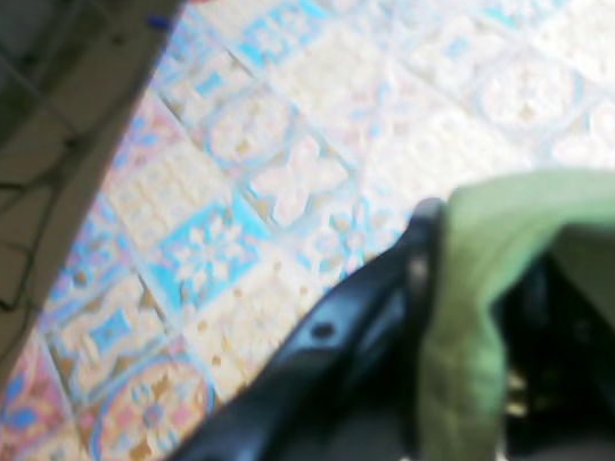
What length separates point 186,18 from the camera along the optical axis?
772 mm

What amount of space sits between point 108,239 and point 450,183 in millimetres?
299

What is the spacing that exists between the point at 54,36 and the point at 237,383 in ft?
8.362

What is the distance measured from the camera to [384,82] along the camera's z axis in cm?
56.1

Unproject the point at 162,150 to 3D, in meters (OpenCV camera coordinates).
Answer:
(-0.126, -0.072, 0.630)

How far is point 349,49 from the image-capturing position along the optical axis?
2.009 feet

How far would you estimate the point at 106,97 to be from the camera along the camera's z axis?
2.276m

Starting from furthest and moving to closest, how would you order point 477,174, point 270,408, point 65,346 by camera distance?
point 65,346
point 477,174
point 270,408

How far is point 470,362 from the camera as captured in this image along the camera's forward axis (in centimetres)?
8.6

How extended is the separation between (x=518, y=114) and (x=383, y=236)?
146 millimetres

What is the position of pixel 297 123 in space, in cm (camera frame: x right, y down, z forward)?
(-0.4, -9.4, 57.4)

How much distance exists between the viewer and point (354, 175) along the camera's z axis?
0.507 metres

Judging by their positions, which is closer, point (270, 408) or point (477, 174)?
point (270, 408)

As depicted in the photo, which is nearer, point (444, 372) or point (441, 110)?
point (444, 372)

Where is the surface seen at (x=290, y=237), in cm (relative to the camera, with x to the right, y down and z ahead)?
(-0.9, 0.6, 49.5)

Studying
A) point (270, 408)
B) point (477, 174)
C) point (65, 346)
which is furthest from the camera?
point (65, 346)

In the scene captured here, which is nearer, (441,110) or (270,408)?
(270,408)

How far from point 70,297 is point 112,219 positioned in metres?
0.078

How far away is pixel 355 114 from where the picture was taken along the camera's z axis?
1.807ft

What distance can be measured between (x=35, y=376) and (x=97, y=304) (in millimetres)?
66

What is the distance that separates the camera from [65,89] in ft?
7.942

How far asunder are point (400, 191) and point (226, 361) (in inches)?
6.91

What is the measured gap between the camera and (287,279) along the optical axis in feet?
1.546
